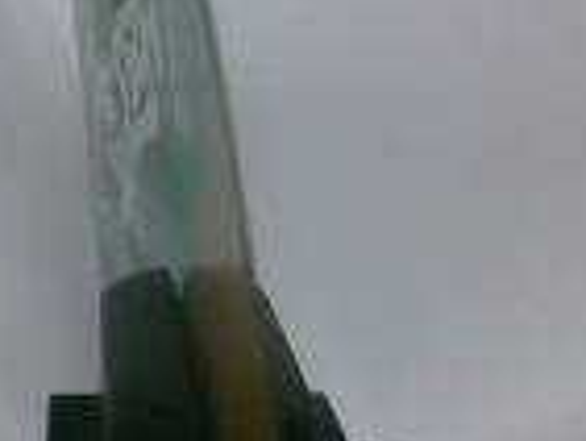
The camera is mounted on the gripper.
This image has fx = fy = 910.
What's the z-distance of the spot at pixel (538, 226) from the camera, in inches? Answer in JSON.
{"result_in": 12.5}
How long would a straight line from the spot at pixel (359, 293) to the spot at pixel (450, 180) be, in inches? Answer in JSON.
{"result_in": 1.8}
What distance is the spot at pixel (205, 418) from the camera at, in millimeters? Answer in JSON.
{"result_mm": 85}
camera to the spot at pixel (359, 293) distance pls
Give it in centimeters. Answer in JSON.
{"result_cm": 30.9}
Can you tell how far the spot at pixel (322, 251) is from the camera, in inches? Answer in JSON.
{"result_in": 12.1}
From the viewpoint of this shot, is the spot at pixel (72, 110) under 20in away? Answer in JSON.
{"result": true}
